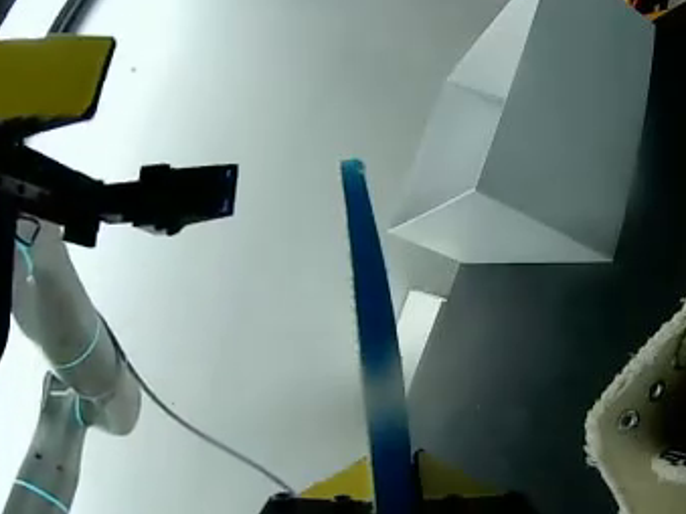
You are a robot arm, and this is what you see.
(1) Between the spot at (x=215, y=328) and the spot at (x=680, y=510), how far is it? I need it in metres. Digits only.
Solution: 1.51
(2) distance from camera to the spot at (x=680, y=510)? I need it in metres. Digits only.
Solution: 0.13
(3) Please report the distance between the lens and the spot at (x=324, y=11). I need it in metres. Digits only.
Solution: 1.52
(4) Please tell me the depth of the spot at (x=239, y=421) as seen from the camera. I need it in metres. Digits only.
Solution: 1.49
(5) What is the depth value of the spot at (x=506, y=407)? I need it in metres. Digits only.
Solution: 0.39
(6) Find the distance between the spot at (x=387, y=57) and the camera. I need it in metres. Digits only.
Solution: 1.53
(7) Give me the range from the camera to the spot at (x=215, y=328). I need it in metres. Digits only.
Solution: 1.49
